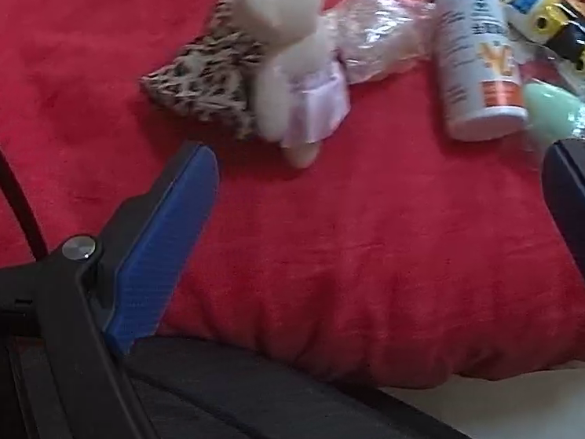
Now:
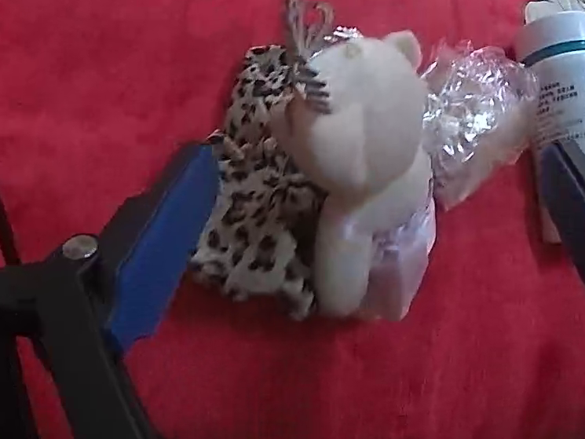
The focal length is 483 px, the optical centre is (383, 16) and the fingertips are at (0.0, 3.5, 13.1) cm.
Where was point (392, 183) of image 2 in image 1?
[301, 40]
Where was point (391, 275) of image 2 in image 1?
[304, 110]
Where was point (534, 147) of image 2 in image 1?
[435, 60]
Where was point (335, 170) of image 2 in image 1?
[257, 15]
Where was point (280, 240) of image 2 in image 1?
[230, 75]
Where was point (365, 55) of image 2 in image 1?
out of view
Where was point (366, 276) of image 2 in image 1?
[288, 111]
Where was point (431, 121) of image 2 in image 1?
[340, 22]
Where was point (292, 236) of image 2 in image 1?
[239, 73]
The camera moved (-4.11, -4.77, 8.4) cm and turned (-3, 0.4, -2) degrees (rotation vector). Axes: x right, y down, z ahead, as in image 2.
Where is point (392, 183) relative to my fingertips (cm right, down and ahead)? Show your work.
Same point in image 1: (301, 40)
Lens distortion: small
Corrected for the turn = (301, 40) rotated by (3, -0.4, 2) degrees = (297, 12)
Shift in y = 12 − 183 = -171 px
Pixels from centre = 12 − 16 = -4 px
Depth = (focal length × move down − pixels from centre × move ahead) / shift = (483 × (-4.77) − (-4) × 8.4) / (-171) = (-2303.91 − (-33.6)) / (-171) = -2270.31 / (-171) = 13.3 cm
Right of the camera ≈ 0.3 cm
Down from the camera ≈ 4.8 cm
Offset = (right, down, depth) − fingertips = (0.3, 4.8, 13.3) − (0.0, 3.5, 13.1) = (0.3, 1.3, 0.2) cm
Between the fingers? maybe
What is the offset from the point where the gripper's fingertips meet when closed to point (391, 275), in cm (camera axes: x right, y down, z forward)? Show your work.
Same point in image 1: (304, 110)
Lens distortion: too large to triangulate
Depth ≈ 13.2 cm
Right of the camera ≈ 0.2 cm
Down from the camera ≈ 7.9 cm
Offset = (right, down, depth) − fingertips = (0.2, 7.9, 13.2) − (0.0, 3.5, 13.1) = (0.2, 4.4, 0.1) cm
Between the fingers? no
